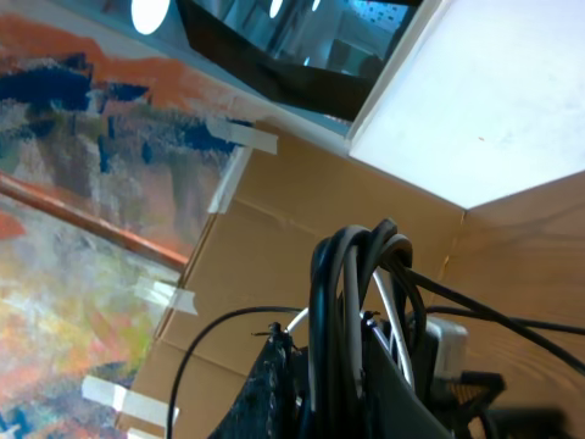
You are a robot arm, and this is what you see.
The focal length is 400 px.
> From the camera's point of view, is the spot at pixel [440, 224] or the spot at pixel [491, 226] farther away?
spot at pixel [440, 224]
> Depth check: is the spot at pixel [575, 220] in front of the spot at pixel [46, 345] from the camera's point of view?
yes
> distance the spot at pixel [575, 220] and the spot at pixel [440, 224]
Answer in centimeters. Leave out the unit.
42.0
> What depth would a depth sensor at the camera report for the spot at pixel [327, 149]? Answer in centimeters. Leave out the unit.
103.1
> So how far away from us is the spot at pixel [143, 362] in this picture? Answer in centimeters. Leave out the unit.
94.3
